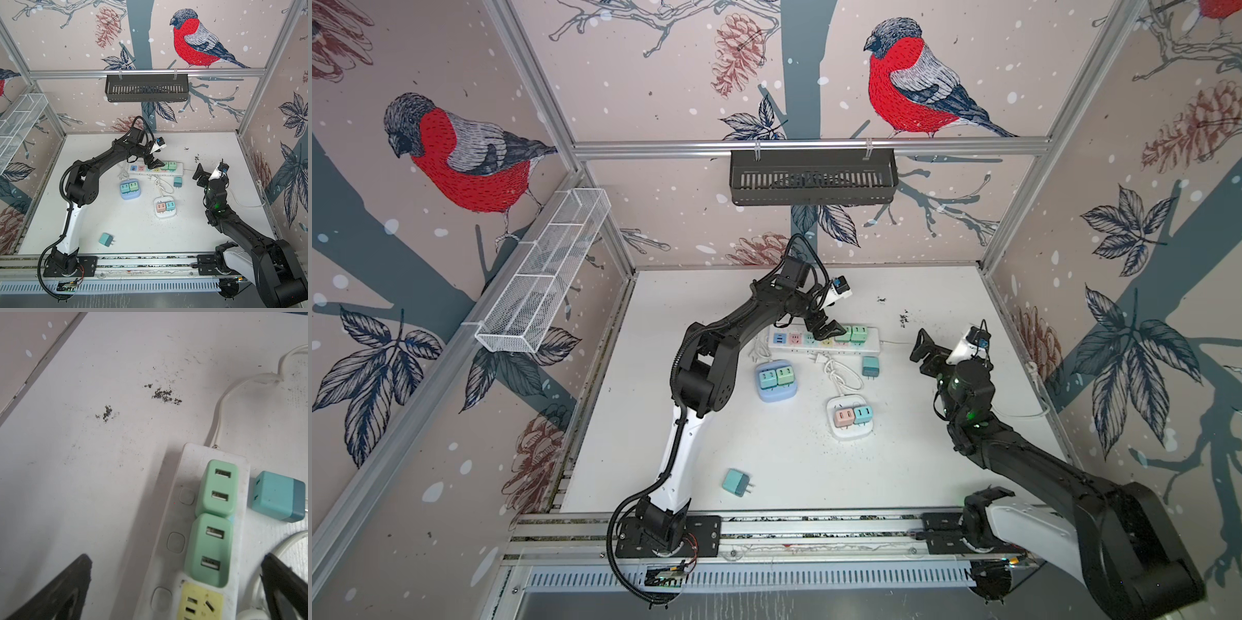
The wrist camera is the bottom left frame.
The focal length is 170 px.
With the gripper as reference, the loose teal plug near (277, 499) sits to the right.
Distance from the claw tips to the free yellow socket near (199, 603) is estimated at seven centimetres.
The white power strip near (172, 514) appears at a camera distance of seventeen centimetres.
